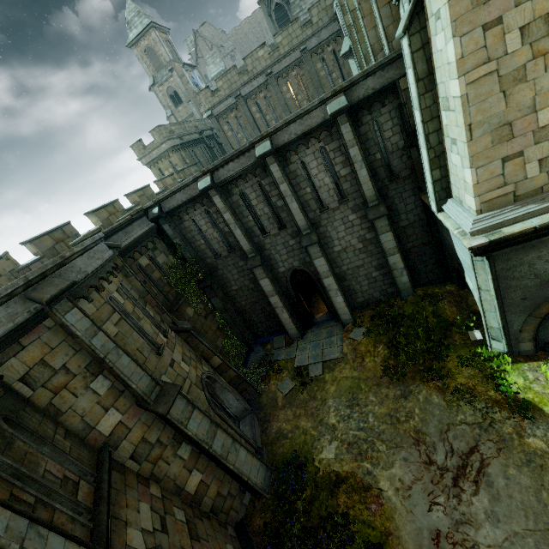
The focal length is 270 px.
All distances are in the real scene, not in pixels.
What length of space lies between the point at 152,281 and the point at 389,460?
1223 cm

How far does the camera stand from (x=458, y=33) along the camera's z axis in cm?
604

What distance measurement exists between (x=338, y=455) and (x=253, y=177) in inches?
469

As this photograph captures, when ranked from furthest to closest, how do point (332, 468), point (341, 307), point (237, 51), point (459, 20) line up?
1. point (237, 51)
2. point (341, 307)
3. point (332, 468)
4. point (459, 20)

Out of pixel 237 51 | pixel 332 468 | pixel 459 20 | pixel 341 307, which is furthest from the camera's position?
pixel 237 51

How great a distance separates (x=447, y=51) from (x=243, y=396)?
1475 cm

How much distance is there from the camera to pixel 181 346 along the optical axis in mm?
11219

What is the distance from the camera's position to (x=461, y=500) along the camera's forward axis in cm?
742

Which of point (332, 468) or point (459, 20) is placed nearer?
point (459, 20)

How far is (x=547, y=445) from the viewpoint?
24.0ft

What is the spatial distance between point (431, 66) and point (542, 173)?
4064 mm

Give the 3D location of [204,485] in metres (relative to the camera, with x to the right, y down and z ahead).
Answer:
(-2.30, 6.92, 9.02)

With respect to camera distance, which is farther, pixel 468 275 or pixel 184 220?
pixel 184 220

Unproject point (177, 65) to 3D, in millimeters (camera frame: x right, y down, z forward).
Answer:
(-15260, -33029, 43406)

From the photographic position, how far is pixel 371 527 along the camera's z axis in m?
7.86

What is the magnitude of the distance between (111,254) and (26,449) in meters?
6.11

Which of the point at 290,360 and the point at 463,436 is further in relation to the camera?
the point at 290,360

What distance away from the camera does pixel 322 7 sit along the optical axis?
20500mm

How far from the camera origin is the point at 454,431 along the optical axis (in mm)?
8633

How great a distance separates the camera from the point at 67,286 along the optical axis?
6.80 m

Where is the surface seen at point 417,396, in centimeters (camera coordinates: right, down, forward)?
(515, 441, 991)

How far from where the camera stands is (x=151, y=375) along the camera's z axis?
8.40 metres

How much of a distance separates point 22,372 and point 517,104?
12956mm
